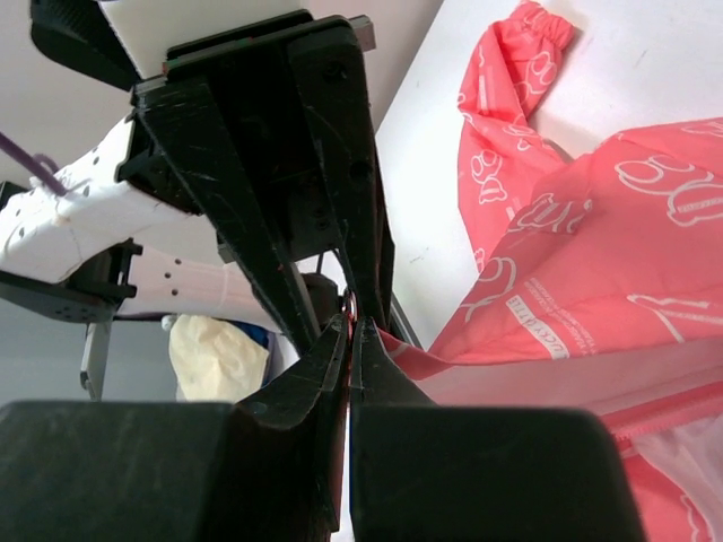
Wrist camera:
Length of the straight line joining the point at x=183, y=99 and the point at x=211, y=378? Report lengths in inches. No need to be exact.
32
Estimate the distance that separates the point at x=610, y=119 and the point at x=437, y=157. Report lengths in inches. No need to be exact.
10
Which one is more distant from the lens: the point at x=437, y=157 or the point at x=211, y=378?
point at x=211, y=378
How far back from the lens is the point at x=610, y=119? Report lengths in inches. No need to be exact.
16
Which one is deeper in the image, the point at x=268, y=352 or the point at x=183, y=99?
point at x=268, y=352
